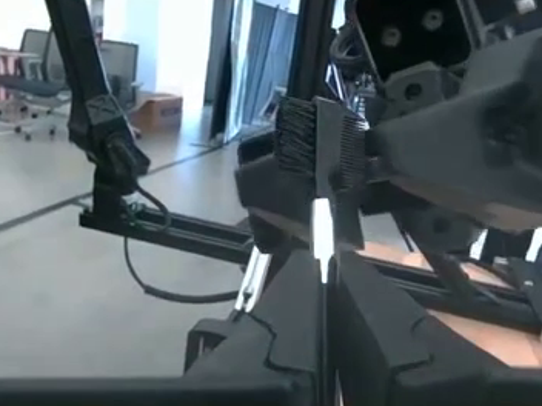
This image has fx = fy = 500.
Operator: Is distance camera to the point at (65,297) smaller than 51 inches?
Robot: Nope
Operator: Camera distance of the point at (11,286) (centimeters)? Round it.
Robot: It's about 210 centimeters away.
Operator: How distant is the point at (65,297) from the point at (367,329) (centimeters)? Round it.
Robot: Close to 221 centimeters.
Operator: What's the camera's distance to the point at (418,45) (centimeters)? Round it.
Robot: 21 centimeters from the camera.
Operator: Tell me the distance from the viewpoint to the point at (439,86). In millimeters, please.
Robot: It's about 191 millimeters away.
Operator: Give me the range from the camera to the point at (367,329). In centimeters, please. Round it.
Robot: Close to 7 centimeters.
